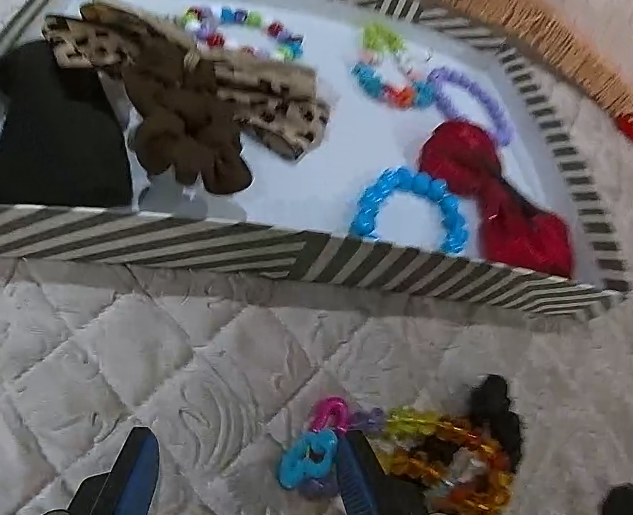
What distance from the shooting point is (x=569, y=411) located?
182mm

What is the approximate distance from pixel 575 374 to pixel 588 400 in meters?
0.016

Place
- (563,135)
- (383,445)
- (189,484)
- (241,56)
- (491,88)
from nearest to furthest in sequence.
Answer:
(189,484) → (383,445) → (241,56) → (563,135) → (491,88)

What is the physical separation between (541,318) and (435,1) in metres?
0.313

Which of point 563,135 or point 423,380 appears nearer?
point 423,380

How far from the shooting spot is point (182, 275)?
156mm

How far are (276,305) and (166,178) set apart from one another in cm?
7.2

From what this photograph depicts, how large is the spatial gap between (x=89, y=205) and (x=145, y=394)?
74 millimetres

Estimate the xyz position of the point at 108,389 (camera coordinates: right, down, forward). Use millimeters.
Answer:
(-68, 42, 126)

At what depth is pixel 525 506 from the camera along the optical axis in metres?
0.147

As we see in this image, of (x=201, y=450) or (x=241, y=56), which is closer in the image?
(x=201, y=450)

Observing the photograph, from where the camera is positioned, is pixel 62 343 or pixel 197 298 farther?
pixel 197 298

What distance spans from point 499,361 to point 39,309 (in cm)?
19.0

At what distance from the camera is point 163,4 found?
250 mm

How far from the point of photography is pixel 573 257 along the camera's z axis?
0.222 metres

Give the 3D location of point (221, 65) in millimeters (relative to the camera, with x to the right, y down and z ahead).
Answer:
(-40, -91, 186)

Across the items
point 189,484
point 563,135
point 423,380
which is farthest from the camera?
point 563,135

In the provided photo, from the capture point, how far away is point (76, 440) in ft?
0.372

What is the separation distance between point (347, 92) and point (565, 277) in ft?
0.516

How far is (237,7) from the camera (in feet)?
0.877

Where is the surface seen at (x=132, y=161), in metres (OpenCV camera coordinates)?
(-0.077, -0.044, 0.175)

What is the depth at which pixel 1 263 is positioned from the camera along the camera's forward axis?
136mm

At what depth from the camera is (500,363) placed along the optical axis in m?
0.181
